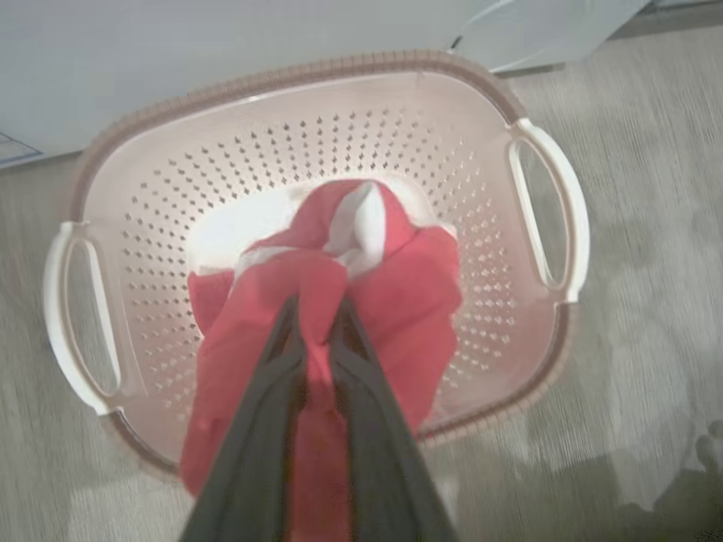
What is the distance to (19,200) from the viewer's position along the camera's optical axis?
34.8cm

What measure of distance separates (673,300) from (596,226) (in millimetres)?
140

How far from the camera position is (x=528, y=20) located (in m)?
0.346

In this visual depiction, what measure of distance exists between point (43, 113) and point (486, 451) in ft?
1.791

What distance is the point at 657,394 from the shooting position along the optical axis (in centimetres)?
45.5

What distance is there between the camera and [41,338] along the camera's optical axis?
33.9cm

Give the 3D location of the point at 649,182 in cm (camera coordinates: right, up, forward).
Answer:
(36.5, 11.2, 49.0)

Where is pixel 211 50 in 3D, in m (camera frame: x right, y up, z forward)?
(-0.112, 0.166, 0.270)

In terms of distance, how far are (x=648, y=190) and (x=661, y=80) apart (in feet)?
0.510

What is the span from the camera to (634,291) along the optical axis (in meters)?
0.468

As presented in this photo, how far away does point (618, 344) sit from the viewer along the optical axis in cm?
45.5

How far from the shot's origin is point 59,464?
33.0 cm

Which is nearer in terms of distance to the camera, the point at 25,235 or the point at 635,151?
the point at 25,235

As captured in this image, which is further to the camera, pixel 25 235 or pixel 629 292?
pixel 629 292

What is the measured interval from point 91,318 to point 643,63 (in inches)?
28.94

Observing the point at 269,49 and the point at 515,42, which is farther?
the point at 515,42

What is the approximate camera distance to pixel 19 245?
1.123ft

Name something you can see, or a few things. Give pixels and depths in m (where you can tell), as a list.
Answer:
- basket (550,226): 0.452 m
- red clothes (407,302)
